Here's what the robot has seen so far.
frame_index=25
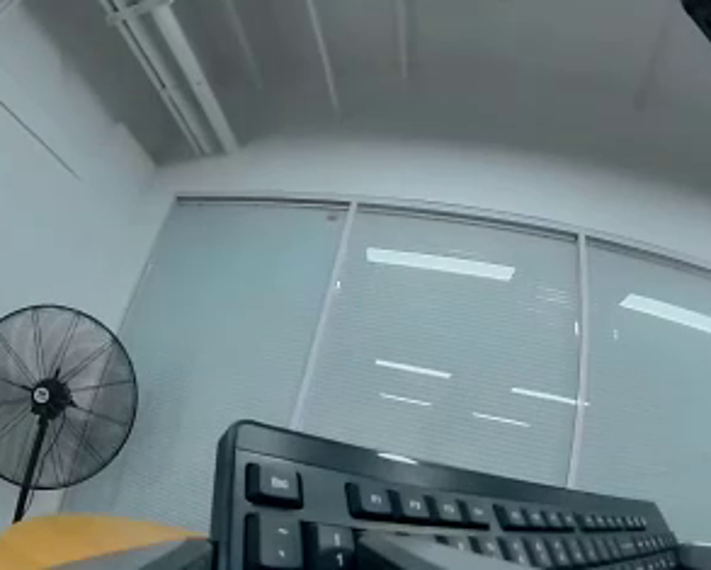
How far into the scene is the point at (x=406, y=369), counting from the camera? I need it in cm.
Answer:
111.4 centimeters
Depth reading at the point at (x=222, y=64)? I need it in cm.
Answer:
196.4 centimeters
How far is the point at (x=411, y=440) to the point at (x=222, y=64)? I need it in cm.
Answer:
219.6 centimeters
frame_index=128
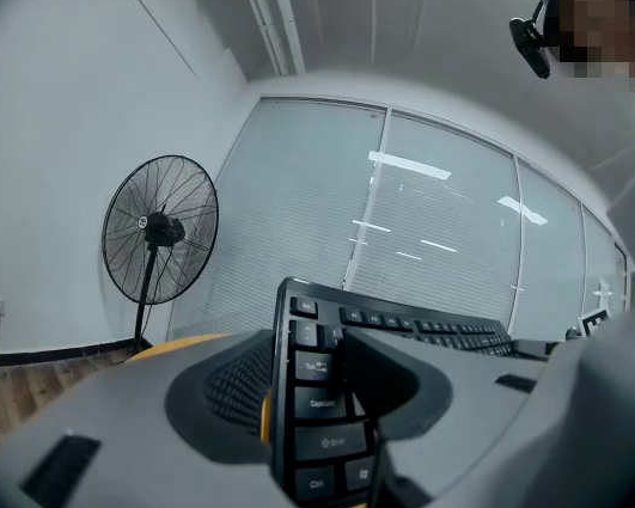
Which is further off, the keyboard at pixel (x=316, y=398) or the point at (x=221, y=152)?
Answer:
The point at (x=221, y=152)
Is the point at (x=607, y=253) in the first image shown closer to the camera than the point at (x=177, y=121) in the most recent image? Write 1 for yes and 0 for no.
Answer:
0
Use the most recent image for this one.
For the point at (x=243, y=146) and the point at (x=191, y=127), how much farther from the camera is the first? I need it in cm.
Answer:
28.5 centimeters
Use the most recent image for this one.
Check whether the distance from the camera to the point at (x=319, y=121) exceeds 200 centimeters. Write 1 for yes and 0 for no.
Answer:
0
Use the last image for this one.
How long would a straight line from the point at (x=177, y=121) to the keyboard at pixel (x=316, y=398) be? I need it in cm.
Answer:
150.0 centimeters
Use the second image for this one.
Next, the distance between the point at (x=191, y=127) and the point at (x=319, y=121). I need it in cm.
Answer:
94.0 centimeters
